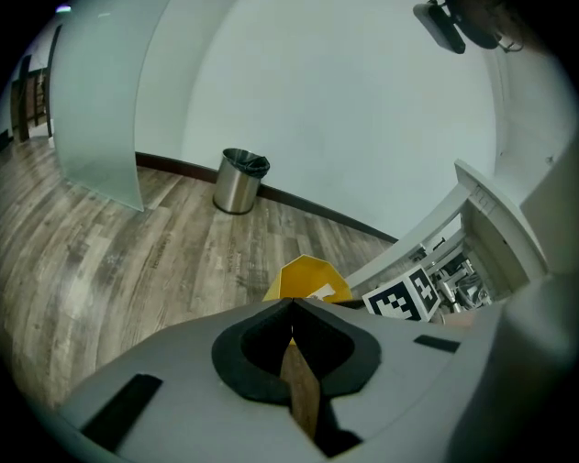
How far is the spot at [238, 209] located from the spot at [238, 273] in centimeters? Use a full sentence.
A string stretched from the spot at [238, 209] to the spot at [238, 273] would measure 36.2 centimetres.
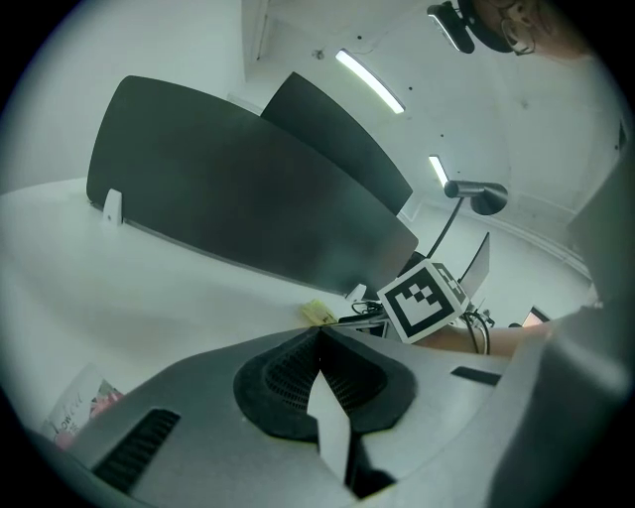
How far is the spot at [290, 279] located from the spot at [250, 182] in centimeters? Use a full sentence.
A string stretched from the spot at [290, 279] to the spot at [250, 182] would measure 21.1 centimetres.
